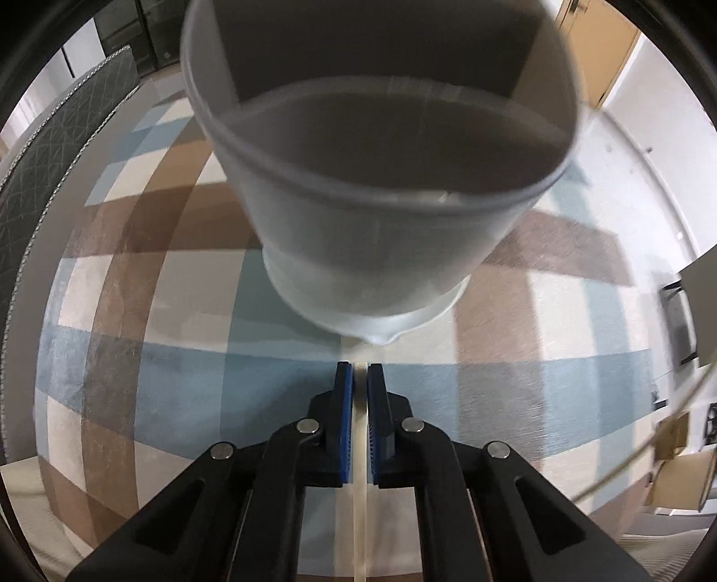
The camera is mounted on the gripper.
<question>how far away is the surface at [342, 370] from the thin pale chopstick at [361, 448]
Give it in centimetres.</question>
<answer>4.3 cm.</answer>
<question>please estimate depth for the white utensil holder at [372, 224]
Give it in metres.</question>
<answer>0.052 m.</answer>
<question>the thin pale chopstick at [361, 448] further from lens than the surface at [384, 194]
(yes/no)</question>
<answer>Yes.</answer>
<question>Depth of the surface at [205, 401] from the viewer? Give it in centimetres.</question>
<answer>12.6 cm.</answer>
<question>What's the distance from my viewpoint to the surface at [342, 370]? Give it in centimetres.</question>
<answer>11.4 cm.</answer>
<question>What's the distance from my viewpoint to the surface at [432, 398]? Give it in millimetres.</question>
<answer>135 mm.</answer>
